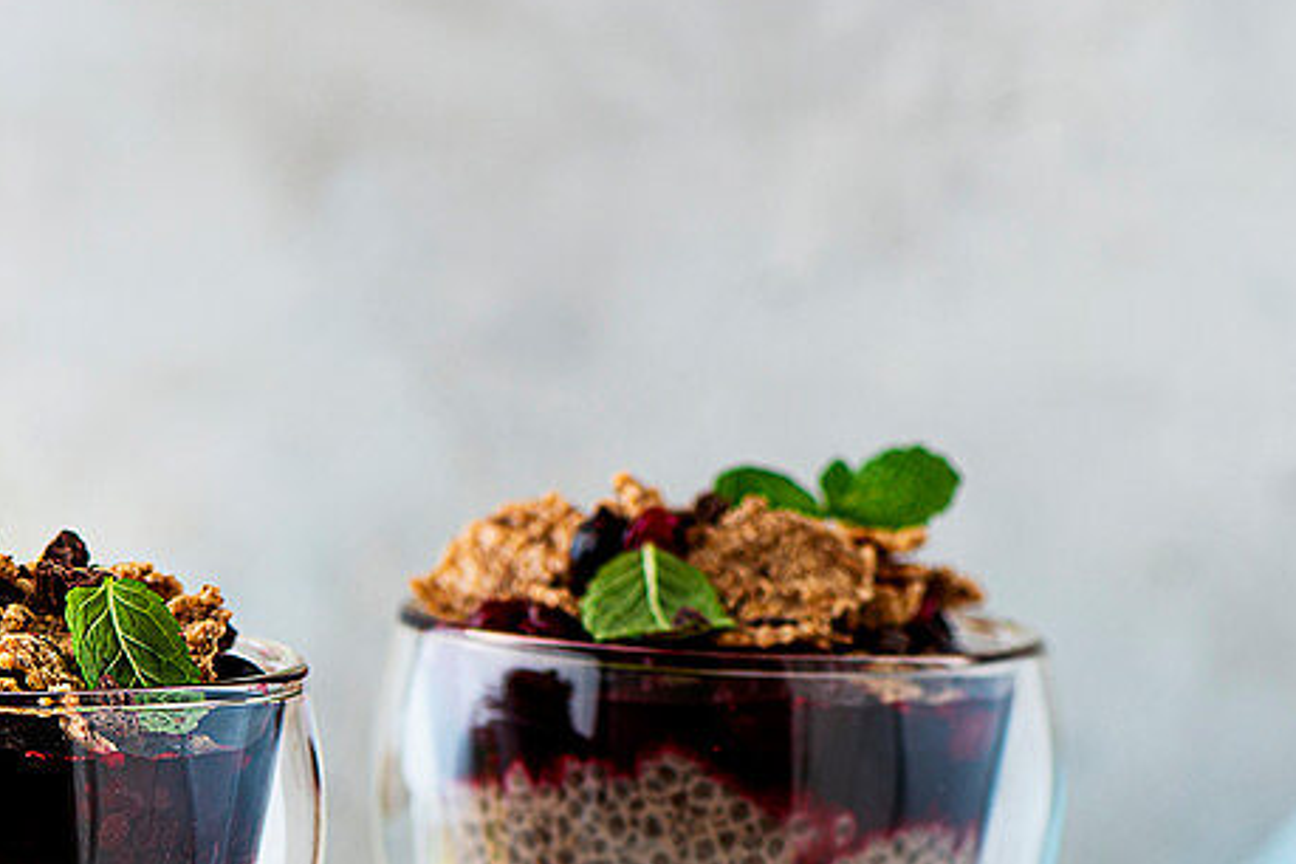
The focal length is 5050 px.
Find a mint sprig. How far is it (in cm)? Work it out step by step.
Position in the image: (856, 489)
Opposite edges: (712, 489), (958, 489)
Size in the image = 958 - 712 = 246 px
Real size ≈ 3.4 cm
Distance = focal length * real size / size in the image = 5050 * 3.4 / 246 = 69.8 cm
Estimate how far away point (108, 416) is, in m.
1.01
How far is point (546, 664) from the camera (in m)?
0.68
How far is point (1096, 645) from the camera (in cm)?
100.8
